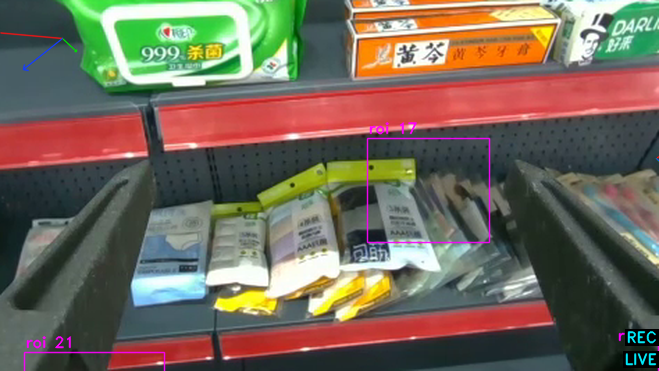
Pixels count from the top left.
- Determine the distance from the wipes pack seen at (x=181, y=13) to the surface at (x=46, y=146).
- A string stretched from the wipes pack seen at (x=181, y=13) to the surface at (x=46, y=146) would measure 17.7 cm.
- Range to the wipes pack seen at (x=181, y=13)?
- The camera sees the wipes pack seen at (x=181, y=13) at a depth of 35.4 cm.
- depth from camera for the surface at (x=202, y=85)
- The surface at (x=202, y=85) is at a depth of 41.5 cm.
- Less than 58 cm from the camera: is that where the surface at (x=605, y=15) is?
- Yes.
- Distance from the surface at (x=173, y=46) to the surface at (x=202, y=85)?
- The surface at (x=202, y=85) and the surface at (x=173, y=46) are 5.0 cm apart.
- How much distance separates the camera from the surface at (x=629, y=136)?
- The range from the camera to the surface at (x=629, y=136) is 96.1 cm.
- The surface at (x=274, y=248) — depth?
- The estimated depth of the surface at (x=274, y=248) from the camera is 76.8 cm.
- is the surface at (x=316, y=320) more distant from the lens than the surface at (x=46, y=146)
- Yes.
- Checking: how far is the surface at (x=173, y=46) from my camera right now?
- The surface at (x=173, y=46) is at a depth of 37.3 cm.
